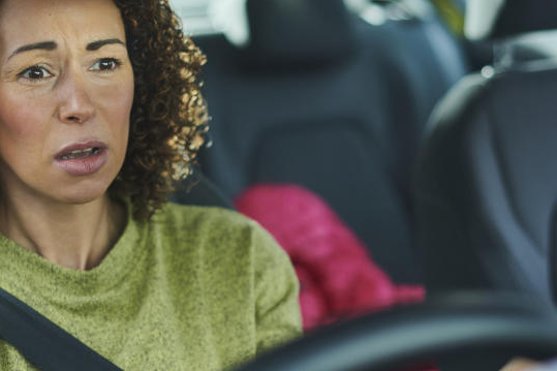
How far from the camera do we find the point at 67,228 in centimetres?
108

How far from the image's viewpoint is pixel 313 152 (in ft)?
7.71

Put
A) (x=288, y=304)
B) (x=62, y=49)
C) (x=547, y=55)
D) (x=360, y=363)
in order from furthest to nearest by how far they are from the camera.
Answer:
(x=547, y=55)
(x=288, y=304)
(x=62, y=49)
(x=360, y=363)

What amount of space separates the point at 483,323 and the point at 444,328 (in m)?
0.03

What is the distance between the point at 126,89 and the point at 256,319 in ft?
1.03

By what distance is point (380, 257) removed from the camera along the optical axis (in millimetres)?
2042

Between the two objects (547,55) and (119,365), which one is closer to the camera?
(119,365)

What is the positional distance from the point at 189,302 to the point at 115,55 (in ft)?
0.99

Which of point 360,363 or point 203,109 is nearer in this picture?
point 360,363

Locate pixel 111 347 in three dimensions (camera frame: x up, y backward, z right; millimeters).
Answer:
(-175, -1036, -181)

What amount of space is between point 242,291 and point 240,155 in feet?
3.49

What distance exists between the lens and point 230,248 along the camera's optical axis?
3.83 ft

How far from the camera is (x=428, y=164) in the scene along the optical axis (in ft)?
5.40

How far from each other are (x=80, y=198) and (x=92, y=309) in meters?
0.12

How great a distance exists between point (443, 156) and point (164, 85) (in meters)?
0.63

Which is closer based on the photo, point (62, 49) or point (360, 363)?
point (360, 363)

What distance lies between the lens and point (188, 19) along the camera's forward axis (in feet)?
4.13

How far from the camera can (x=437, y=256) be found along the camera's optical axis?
1615mm

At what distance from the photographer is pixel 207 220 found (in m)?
1.20

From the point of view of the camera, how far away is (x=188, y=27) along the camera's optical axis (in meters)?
1.20

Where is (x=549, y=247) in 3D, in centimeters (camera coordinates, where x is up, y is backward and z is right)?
(-10, -148, 42)

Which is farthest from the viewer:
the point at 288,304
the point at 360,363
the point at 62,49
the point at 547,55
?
the point at 547,55

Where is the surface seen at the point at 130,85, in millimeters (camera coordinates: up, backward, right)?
(109, -1045, -161)
